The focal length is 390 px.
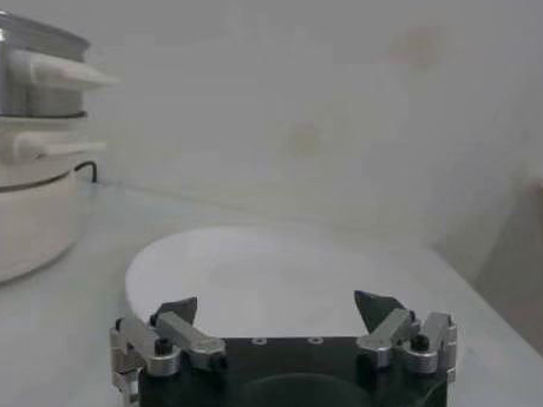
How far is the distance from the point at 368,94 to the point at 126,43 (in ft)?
1.344

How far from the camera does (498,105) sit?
644 millimetres

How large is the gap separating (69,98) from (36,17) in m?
0.423

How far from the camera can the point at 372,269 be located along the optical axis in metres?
0.484

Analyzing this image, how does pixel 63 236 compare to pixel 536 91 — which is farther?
pixel 536 91

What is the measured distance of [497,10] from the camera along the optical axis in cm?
61.1

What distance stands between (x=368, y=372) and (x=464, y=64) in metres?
0.626

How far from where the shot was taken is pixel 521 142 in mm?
657

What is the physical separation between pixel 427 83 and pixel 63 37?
20.96 inches

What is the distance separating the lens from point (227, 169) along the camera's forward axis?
68.0 centimetres

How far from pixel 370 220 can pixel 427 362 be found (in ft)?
1.856

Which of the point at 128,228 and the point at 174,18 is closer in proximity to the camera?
the point at 128,228

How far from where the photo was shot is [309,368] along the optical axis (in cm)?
14.0

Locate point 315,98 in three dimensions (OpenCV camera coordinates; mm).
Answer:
(72, -172, 648)

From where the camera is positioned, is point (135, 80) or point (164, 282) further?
point (135, 80)

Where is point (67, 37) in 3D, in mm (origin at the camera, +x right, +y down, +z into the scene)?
(-175, -143, 332)

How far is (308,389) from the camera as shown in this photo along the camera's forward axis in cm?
12.8

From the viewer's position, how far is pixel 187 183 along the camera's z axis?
68.8cm

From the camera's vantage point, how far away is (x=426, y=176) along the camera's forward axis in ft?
2.212

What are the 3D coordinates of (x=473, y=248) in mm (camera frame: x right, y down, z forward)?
(361, 80, 703)

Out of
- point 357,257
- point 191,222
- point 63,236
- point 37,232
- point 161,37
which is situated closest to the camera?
point 37,232

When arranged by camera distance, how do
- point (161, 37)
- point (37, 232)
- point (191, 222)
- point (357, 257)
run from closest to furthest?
point (37, 232) → point (357, 257) → point (191, 222) → point (161, 37)

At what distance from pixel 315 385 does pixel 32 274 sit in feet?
1.109
